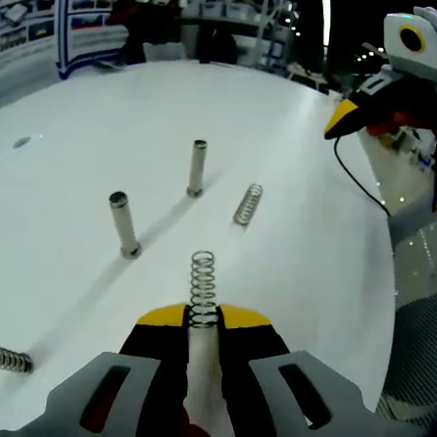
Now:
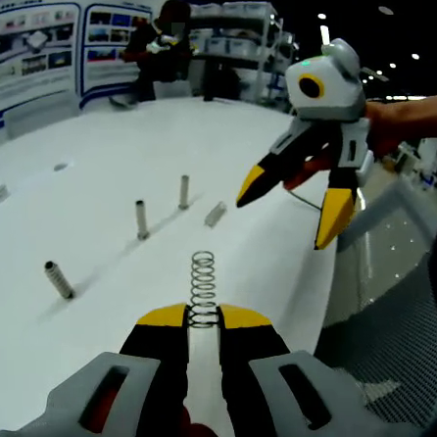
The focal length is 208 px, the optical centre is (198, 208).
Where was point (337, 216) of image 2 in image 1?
moved
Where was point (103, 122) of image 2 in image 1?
[83, 87]
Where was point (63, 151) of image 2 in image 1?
[31, 125]
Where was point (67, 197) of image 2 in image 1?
[22, 186]
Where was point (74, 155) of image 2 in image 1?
[45, 129]
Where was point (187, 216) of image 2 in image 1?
[200, 206]
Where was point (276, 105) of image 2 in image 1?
[276, 72]
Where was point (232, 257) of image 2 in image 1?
[282, 282]
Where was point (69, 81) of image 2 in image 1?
[51, 52]
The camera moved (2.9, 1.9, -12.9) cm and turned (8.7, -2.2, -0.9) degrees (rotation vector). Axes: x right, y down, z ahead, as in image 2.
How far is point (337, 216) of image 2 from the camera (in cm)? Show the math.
Same point in image 1: it moved, so can't triangulate
Estimated depth ≈ 12.5 cm
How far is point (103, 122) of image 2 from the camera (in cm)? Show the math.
Same point in image 1: (83, 87)
Lens distortion: too large to triangulate
Estimated depth ≈ 75.9 cm
